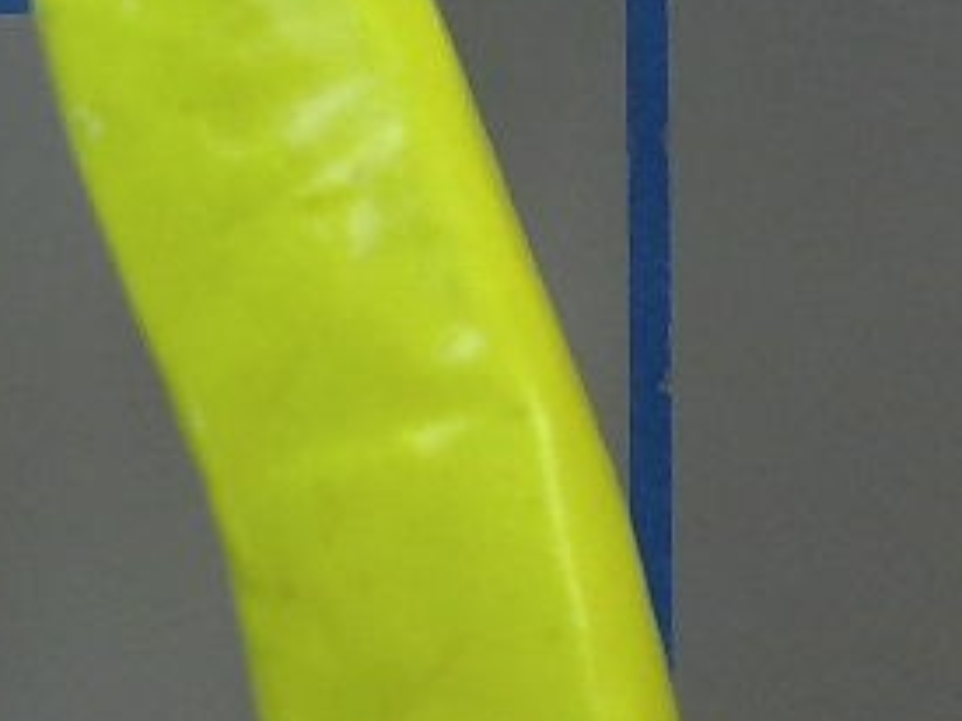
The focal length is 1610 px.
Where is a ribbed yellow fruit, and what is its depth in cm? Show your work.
Position in the image: (264, 99)
Opposite edges: (176, 403), (547, 303)
Size in the image = sqrt((547 - 176)^2 + (403 - 303)^2) = 384 px
Real size ≈ 3.4 cm
Distance from the camera = focal length * real size / size in the image = 1610 * 3.4 / 384 = 14.3 cm
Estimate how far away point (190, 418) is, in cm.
14.5
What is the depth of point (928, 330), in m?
0.357
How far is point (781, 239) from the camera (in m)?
0.371
